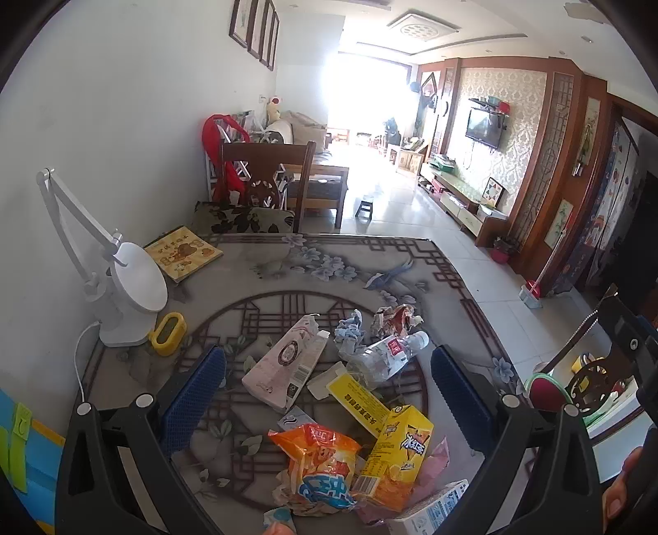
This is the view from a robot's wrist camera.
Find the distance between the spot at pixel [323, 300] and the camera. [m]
0.526 m
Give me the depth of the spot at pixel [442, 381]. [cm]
9.4 cm
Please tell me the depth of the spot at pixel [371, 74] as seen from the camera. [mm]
3784 mm
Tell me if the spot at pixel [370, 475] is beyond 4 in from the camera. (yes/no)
yes
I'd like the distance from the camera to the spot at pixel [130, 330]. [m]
0.371 m
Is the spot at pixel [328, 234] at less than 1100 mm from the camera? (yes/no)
yes
